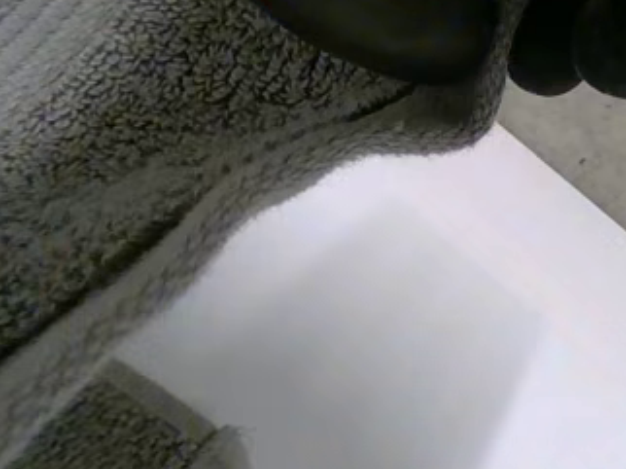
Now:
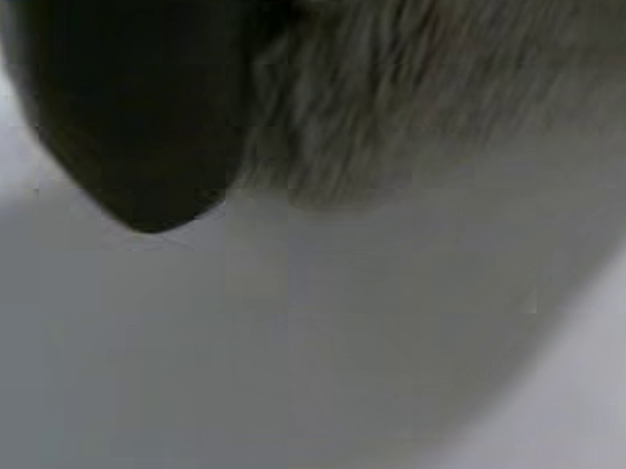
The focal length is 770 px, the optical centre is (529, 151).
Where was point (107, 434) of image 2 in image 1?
out of view
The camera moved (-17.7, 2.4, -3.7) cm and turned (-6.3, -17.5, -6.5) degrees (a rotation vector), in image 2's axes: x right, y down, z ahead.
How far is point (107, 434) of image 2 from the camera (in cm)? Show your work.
Same point in image 1: out of view, so can't triangulate
Depth by eye: about 20.8 cm
